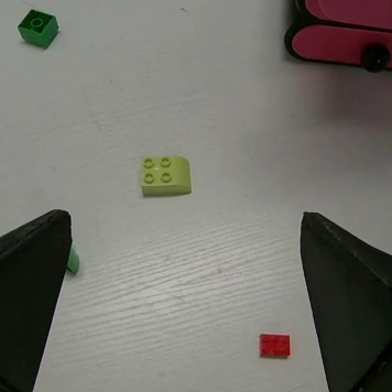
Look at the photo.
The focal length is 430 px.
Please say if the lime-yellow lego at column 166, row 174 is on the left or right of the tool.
left
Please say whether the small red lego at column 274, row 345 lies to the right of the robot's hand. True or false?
True.
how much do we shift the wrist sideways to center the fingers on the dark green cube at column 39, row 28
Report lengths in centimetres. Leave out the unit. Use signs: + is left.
17.9
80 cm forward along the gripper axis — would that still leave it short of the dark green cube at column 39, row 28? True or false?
False.
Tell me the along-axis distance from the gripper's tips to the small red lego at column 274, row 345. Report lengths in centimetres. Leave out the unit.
3.3
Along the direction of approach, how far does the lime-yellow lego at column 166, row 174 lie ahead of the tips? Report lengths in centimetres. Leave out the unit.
17.6
